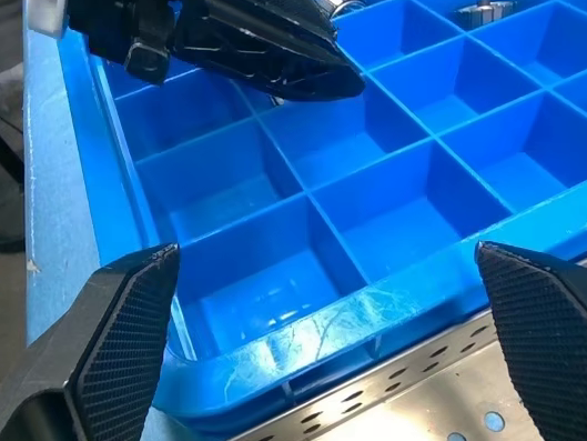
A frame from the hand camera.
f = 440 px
Does the spot at pixel 245,399 appear closer to the camera than the spot at pixel 373,366 in this picture? Reply YES or NO.

YES

Which is the more distant of the spot at pixel 579,289 and the spot at pixel 461,319?

The spot at pixel 461,319

Tell me if the spot at pixel 161,198 is nearer to the camera than 40 cm. Reply YES or NO.

YES

